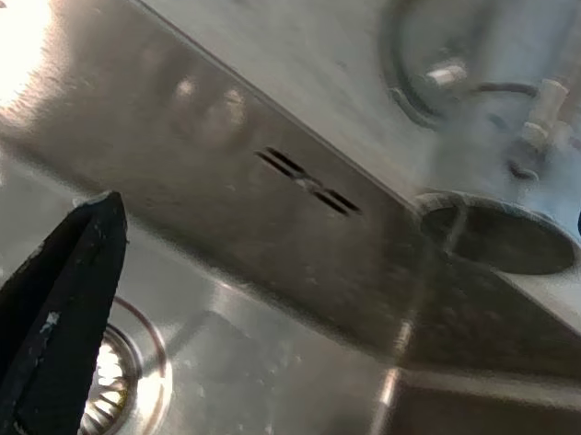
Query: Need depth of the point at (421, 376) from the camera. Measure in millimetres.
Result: 475
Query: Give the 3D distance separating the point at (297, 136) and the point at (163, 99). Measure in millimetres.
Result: 58
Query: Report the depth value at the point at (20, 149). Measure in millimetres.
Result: 354
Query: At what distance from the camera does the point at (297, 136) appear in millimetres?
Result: 245
